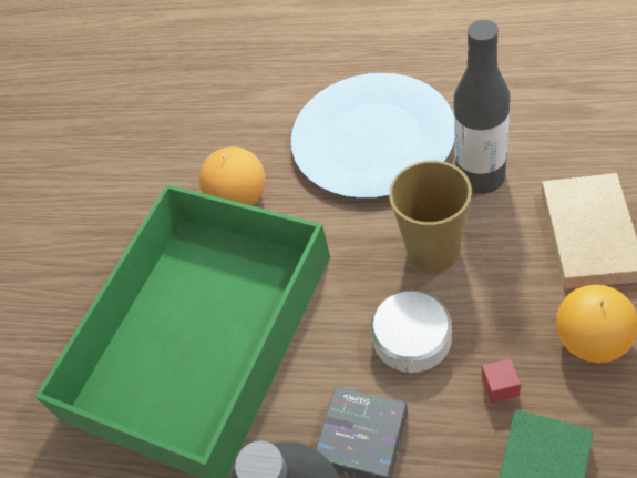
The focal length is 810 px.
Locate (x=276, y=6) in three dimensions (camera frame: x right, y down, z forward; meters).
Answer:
(-0.065, -0.358, 1.243)

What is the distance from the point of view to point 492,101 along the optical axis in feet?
2.833

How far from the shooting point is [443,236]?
0.860 metres

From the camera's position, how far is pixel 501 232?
3.116 feet

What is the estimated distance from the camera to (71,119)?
46.06 inches

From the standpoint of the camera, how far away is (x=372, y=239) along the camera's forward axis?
0.971 m

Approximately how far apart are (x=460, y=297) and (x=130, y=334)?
382 mm

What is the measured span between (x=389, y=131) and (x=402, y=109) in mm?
41

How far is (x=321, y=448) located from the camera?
80.3 centimetres

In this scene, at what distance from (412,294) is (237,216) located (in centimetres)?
23.2

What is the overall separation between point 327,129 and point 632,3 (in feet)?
1.502

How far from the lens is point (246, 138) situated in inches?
43.14

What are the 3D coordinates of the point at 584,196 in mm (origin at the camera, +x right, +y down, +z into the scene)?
(301, -48, 932)

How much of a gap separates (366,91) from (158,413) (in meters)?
0.504

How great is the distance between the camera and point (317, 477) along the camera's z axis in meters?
0.554

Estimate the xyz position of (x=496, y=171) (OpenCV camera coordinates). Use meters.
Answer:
(0.208, -0.079, 0.956)

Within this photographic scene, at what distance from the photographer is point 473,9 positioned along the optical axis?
1171 millimetres
